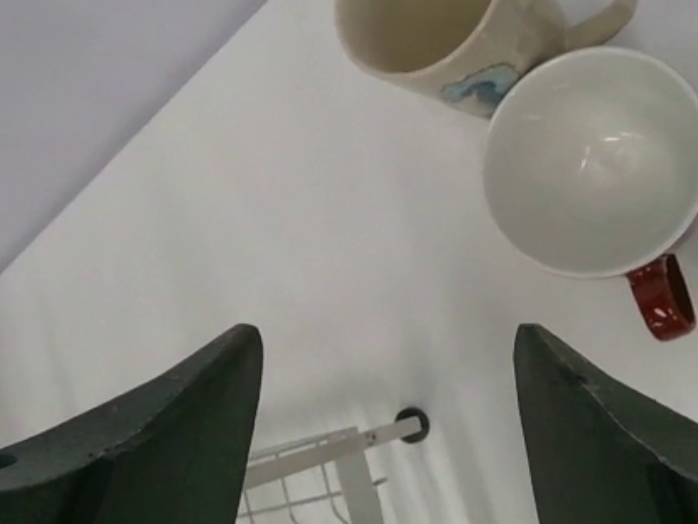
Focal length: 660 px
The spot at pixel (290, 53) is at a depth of 53.3 centimeters.
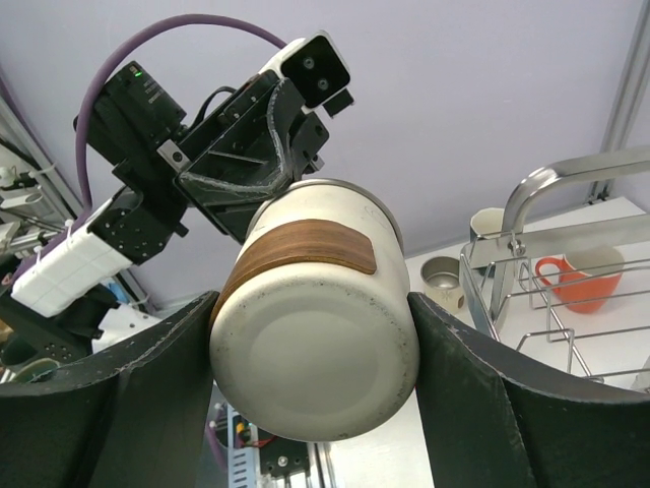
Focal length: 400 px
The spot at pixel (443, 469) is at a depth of 10.8 centimeters.
